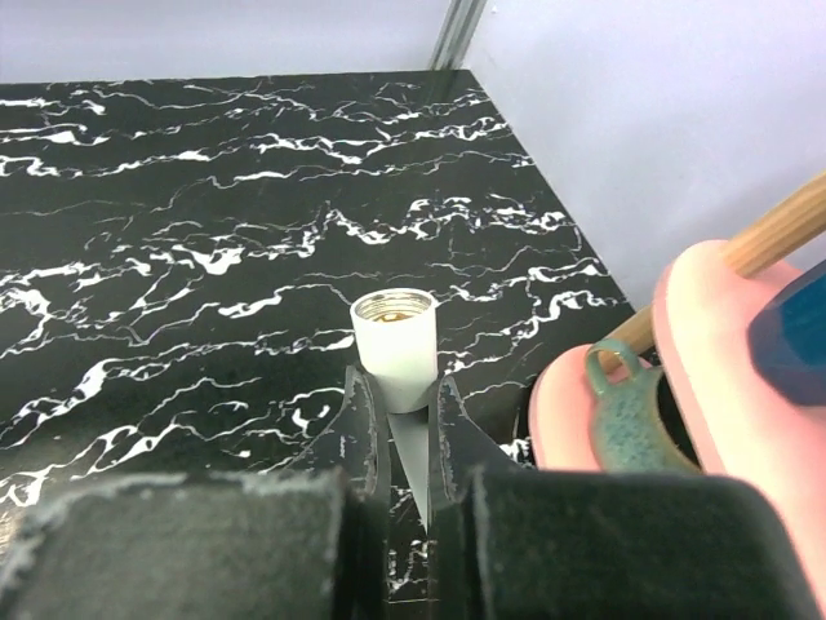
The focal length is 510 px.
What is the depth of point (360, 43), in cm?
63.5
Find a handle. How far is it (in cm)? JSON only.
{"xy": [795, 220], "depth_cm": 30.4}
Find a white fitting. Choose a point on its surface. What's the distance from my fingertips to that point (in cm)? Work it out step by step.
Where the fingertips would meet: pixel (412, 381), depth ≈ 14.9 cm
White fitting: pixel (394, 319), depth ≈ 13.9 cm
Forward = object depth − fingertip depth = 13.9 − 14.9 = -1.0 cm
Right of the fingertips ≈ -0.5 cm
Down from the fingertips ≈ -1.8 cm
Straight-line distance = √(forward² + right² + down²) = √((-1.0)² + (-0.5)² + (-1.8)²) = 2.1 cm
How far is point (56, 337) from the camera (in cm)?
37.2
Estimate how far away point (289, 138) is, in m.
0.543
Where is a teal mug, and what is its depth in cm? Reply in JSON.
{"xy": [629, 435], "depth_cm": 38.0}
